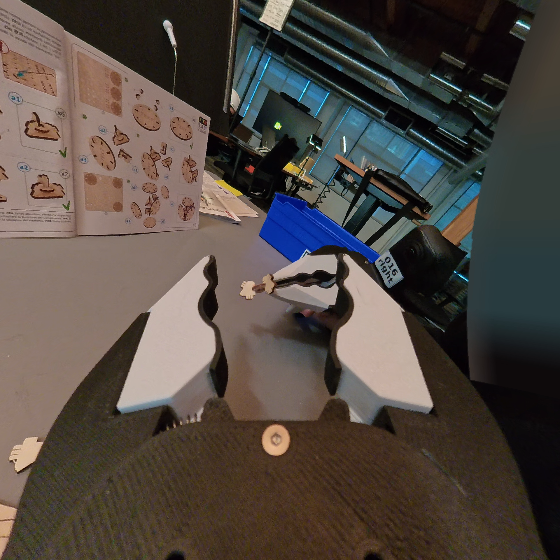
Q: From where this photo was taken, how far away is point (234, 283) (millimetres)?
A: I'd estimate 336 mm.
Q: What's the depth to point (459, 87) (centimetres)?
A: Roughly 336.5 cm from the viewpoint.
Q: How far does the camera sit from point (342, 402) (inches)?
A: Looks like 2.4 in.
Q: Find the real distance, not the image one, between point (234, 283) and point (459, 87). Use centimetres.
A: Roughly 487.8 cm in a straight line.
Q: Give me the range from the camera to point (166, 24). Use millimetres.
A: 273 mm, roughly.
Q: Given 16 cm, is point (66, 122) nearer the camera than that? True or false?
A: False.
